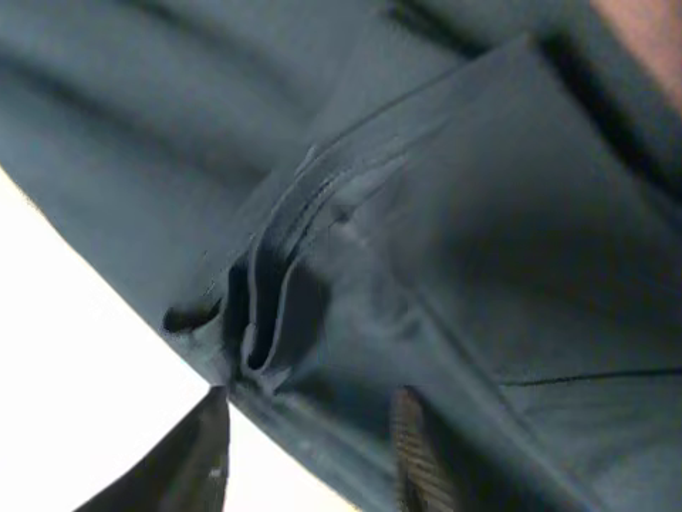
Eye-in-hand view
Determine whether pixel column 125, row 393 or pixel column 338, row 105 is closer to the camera.
Pixel column 338, row 105
what is distance of pixel column 57, row 185 to the camera
About 17.0 centimeters
I need to know which of pixel column 510, row 111 and pixel column 333, row 343 is farther from the camera.
Pixel column 333, row 343
depth of pixel column 235, row 256
About 16.2 centimeters
Straight-line distance, pixel column 333, row 343 to pixel column 235, row 256?
About 4.7 centimeters
Distance, pixel column 125, row 393 to pixel column 57, row 185?
About 8.8 centimeters
